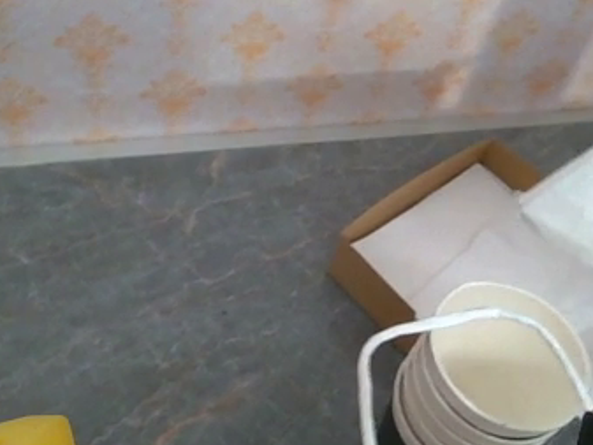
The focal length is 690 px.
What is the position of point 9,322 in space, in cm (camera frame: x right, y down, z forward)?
(-21.1, 7.4, 51.8)

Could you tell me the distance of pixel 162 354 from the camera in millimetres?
524

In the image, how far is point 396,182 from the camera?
68.5 cm

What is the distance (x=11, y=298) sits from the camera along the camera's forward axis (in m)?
0.531

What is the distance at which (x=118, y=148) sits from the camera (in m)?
0.658

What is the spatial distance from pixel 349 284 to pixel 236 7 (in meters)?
0.258

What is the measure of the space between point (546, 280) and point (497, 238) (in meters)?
0.057

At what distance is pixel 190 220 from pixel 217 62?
152mm

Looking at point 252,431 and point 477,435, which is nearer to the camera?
point 477,435

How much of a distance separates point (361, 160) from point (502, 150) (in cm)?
13.7

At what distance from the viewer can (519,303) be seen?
392mm

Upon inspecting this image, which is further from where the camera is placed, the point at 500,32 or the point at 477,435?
the point at 500,32

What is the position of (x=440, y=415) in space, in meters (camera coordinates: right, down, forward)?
(0.077, 0.102, 0.369)

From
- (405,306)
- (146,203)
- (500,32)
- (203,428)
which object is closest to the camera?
(203,428)

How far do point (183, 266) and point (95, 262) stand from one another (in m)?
0.070

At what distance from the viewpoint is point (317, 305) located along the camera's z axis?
0.576 m

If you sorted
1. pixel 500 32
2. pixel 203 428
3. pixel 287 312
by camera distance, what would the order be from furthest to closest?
pixel 500 32, pixel 287 312, pixel 203 428

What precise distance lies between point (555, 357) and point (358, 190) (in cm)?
32.4

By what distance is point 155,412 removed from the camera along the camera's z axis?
49.6 cm

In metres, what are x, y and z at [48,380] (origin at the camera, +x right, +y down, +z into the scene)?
(-0.174, 0.111, 0.495)

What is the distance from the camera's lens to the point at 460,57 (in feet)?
2.377

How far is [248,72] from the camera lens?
2.166ft
